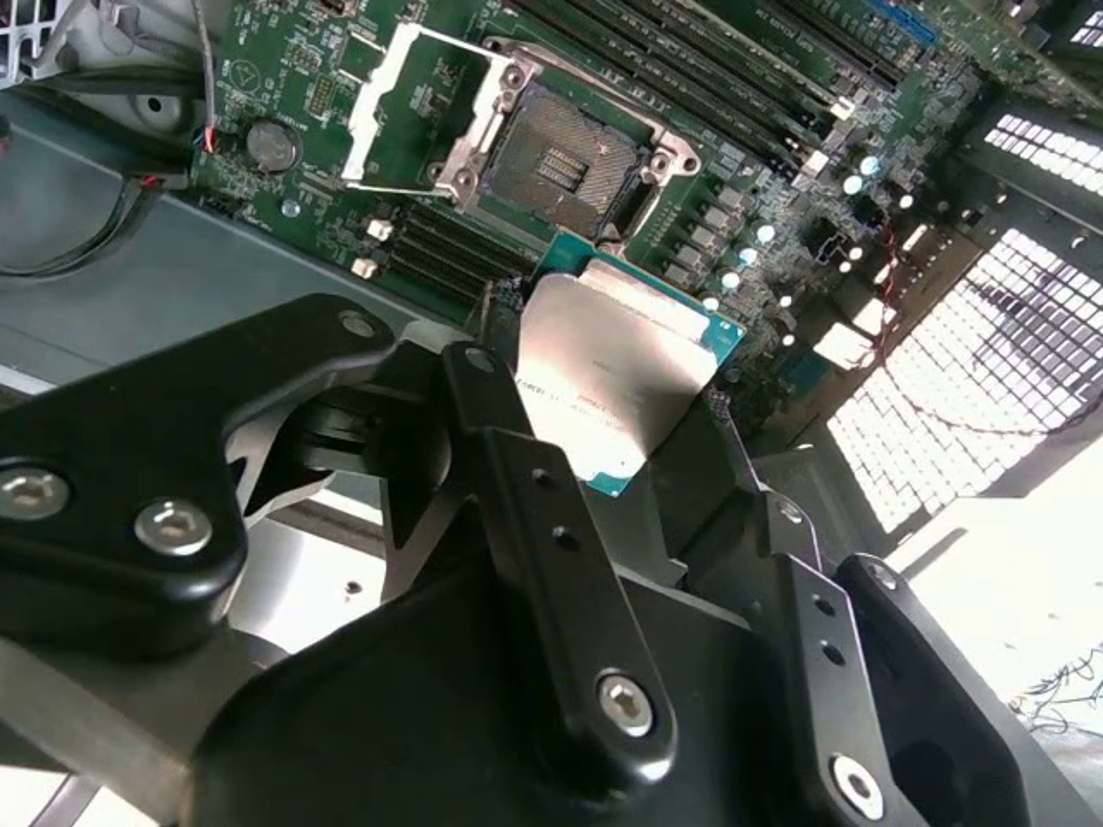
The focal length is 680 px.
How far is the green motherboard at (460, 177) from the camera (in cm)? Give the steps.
Actual size ≈ 32.0 cm
Endpoints: (195, 177), (922, 177)
Apparent size = 922 − 195 = 727 px
Distance from the camera = focal length × actual size / apparent size = 680 × 32.0 / 727 = 29.9 cm
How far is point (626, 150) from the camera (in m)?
0.288
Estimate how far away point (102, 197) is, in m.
0.276
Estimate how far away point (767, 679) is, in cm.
8.4
